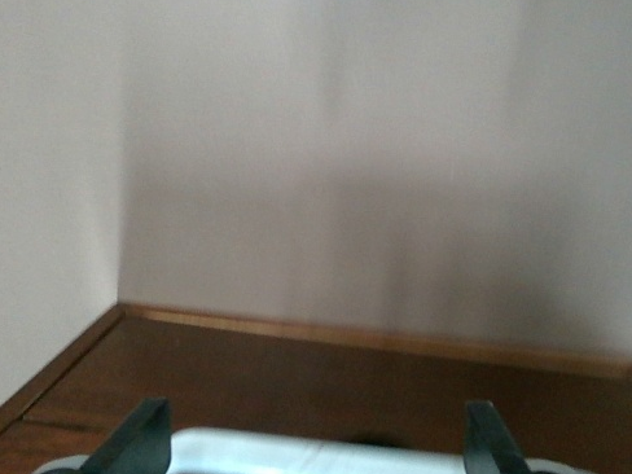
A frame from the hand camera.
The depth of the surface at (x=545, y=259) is 29.2 centimeters.
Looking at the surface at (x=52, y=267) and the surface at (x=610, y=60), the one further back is the surface at (x=52, y=267).
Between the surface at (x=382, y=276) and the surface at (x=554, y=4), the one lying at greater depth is the surface at (x=382, y=276).
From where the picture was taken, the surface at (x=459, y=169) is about 28.0 centimeters away.
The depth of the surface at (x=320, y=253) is 31.0 centimeters.
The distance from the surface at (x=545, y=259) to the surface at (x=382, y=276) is 9.8 centimeters.
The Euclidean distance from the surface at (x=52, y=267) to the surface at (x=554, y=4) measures 33.7 centimeters.
